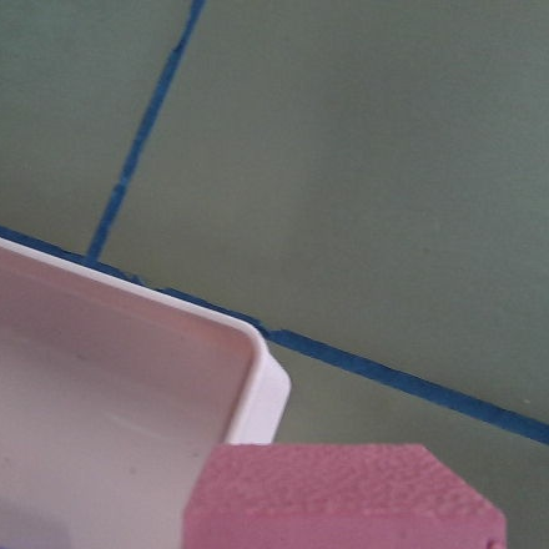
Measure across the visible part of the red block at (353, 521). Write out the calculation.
Physical size ≈ 4.2 cm
Edge pixels: (185, 521), (504, 521)
Size in pixels = 504 - 185 = 319 px
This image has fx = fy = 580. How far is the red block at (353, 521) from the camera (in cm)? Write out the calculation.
Distance from the camera = focal length · physical size / size in pixels = 580 · 4.2 / 319 = 7.6 cm
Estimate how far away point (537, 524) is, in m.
0.290
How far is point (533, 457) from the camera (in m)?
0.296
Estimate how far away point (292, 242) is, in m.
0.352
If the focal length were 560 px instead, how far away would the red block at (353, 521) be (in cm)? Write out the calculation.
Distance from the camera = focal length · physical size / size in pixels = 560 · 4.2 / 319 = 7.4 cm
